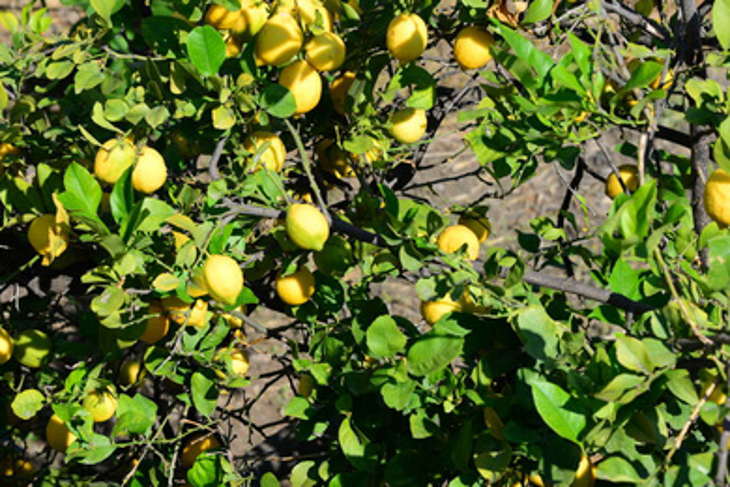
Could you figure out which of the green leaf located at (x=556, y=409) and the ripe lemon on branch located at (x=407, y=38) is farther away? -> the ripe lemon on branch
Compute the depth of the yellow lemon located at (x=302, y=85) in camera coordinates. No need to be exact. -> approx. 2.1 m
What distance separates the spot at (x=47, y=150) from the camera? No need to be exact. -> approx. 2.5 m
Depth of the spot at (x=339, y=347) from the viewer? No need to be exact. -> approx. 2.3 m
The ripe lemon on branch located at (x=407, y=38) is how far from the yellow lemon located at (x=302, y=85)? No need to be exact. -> approx. 0.2 m
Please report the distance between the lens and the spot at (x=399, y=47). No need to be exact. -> approx. 2.1 m
